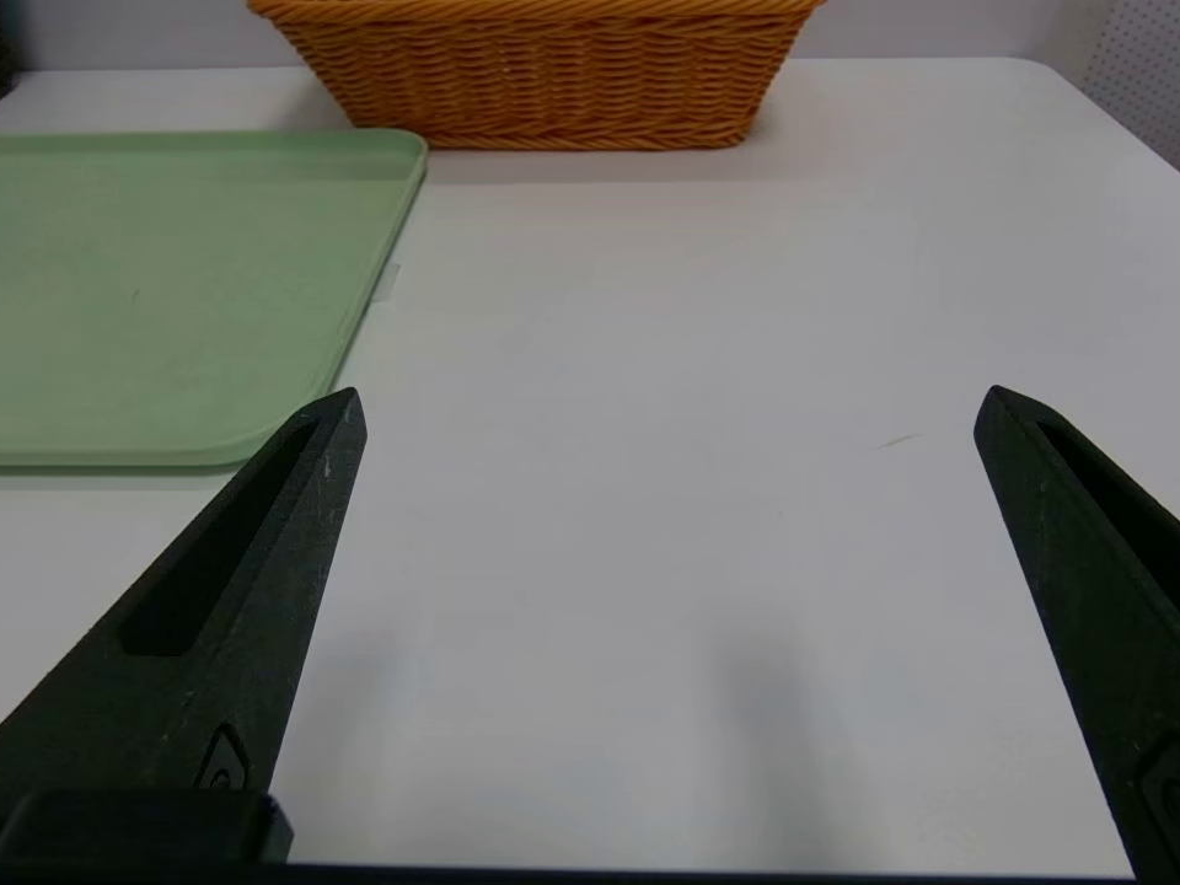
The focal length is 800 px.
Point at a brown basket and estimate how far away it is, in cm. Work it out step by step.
Position in the image: (519, 75)
Edges: (316, 74), (774, 74)
Size in pixels = 774 - 316 = 458 px
Physical size ≈ 24.3 cm
Depth = focal length · physical size / size in pixels = 800 · 24.3 / 458 = 42.4 cm
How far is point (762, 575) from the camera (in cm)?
22.2
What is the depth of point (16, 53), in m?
0.590
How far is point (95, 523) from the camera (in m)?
0.242
